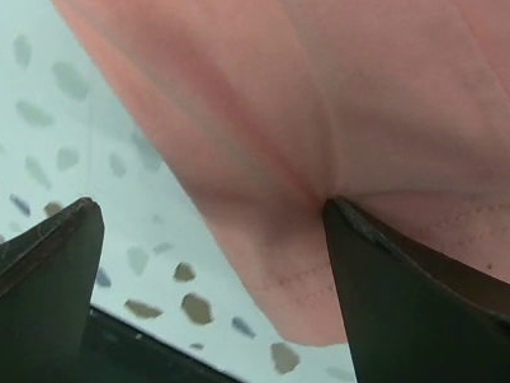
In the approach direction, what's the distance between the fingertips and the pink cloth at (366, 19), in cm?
1.8 cm
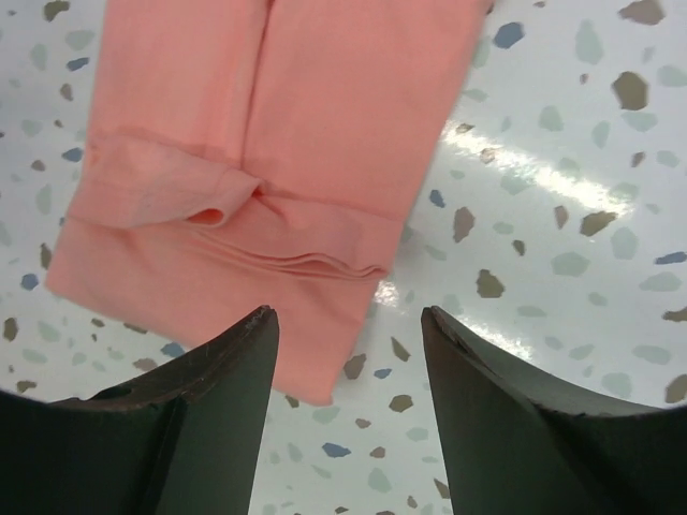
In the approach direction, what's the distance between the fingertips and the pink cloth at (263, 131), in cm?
14.4 cm
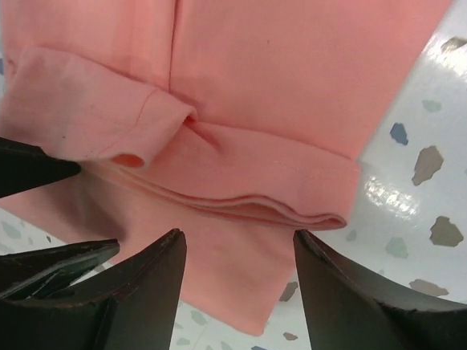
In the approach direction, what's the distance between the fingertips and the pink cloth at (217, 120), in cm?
5.6 cm
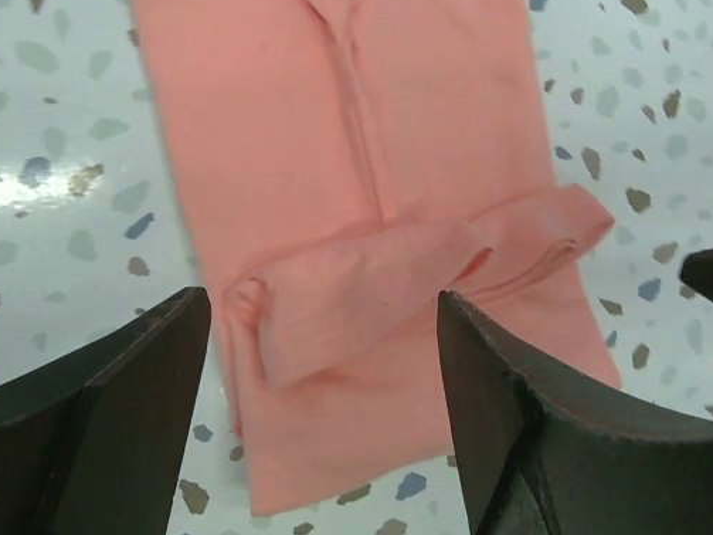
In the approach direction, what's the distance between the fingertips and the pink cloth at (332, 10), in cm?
19.9 cm
